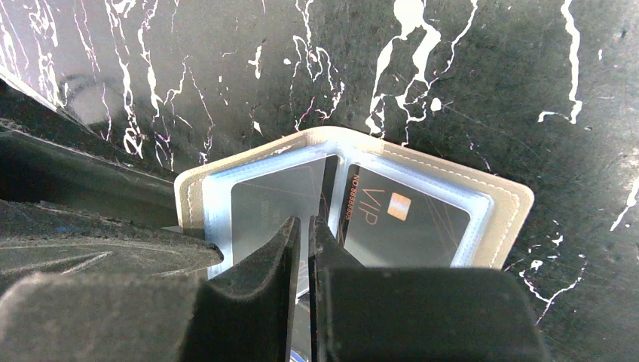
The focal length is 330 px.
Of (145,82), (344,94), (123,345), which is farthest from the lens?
(145,82)

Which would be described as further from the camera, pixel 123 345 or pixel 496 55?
pixel 496 55

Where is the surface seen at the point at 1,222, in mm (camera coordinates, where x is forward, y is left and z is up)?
(85, 84, -10)

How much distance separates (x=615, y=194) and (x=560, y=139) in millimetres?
24

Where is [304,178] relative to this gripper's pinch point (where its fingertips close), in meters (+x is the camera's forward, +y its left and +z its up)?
(-0.006, -0.001, 0.020)

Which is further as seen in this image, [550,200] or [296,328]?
[296,328]

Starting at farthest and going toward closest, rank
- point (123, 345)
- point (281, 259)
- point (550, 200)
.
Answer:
point (550, 200), point (281, 259), point (123, 345)

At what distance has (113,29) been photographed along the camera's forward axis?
0.225 meters

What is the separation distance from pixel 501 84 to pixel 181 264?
12.6 cm

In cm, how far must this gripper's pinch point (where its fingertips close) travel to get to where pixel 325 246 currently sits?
4.8

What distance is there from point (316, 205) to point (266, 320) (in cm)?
8.8

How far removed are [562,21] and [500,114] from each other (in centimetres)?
3.1

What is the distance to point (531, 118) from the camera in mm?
108

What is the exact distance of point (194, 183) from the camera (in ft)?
0.390

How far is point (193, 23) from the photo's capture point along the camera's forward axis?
179 millimetres

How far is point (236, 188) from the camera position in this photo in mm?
123

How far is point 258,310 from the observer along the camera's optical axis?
60 mm

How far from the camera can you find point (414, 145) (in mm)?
135

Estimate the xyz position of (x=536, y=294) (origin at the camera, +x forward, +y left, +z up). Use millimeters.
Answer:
(131, -87, -44)

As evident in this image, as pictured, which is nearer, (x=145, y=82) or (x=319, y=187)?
(x=319, y=187)

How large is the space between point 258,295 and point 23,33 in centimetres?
40.5

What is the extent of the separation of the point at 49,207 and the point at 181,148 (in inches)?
5.76

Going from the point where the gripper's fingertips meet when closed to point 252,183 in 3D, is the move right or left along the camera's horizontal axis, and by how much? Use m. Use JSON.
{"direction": "left", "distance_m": 0.019}

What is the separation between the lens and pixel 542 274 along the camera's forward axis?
12.6cm

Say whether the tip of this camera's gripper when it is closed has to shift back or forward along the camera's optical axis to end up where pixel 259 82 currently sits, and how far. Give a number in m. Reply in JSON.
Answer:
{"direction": "forward", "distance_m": 0.019}

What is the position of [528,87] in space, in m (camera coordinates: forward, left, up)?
(0.105, -0.068, 0.032)

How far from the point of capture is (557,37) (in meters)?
0.096
